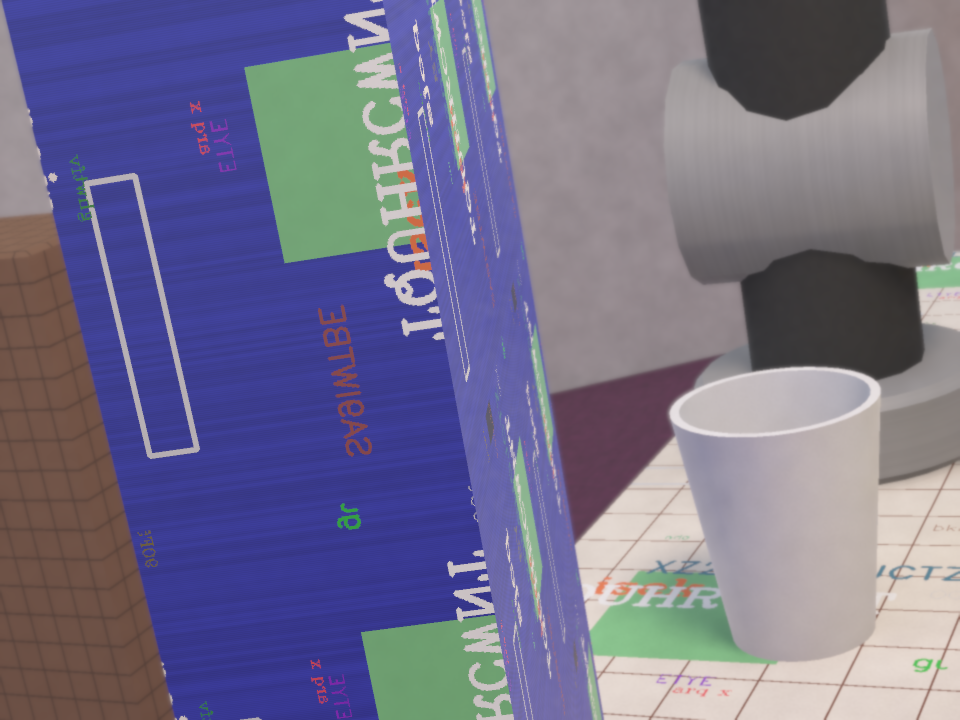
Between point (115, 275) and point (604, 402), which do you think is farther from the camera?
point (604, 402)

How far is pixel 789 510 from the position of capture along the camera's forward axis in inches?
20.37

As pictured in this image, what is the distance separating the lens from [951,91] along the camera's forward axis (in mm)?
3308

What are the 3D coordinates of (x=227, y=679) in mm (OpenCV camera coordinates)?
(-42, 53, 284)

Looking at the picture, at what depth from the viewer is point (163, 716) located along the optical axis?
1370 millimetres

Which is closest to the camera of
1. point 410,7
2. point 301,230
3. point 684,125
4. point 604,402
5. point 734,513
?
point 301,230

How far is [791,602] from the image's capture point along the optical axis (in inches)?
20.88

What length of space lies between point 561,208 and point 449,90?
287.9 cm

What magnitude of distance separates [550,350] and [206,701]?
2970 millimetres

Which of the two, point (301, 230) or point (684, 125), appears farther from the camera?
point (684, 125)

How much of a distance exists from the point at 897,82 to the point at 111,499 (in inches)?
33.03

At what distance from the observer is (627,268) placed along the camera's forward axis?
3246 millimetres

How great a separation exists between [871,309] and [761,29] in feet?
0.392

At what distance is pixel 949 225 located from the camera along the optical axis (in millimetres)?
684

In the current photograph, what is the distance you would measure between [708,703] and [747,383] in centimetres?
10.9

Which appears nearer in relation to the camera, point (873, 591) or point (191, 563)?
point (191, 563)

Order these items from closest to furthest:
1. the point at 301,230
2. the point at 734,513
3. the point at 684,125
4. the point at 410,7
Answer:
the point at 301,230 < the point at 410,7 < the point at 734,513 < the point at 684,125

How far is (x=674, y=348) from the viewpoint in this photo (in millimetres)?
3304

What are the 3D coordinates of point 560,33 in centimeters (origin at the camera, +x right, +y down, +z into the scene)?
(14.7, -59.5, 311.5)

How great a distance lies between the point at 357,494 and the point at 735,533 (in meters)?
0.275

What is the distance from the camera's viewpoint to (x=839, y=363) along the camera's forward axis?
0.678 meters

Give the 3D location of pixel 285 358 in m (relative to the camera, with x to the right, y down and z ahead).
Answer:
(-0.030, 0.000, 0.268)

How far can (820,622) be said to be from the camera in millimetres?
533
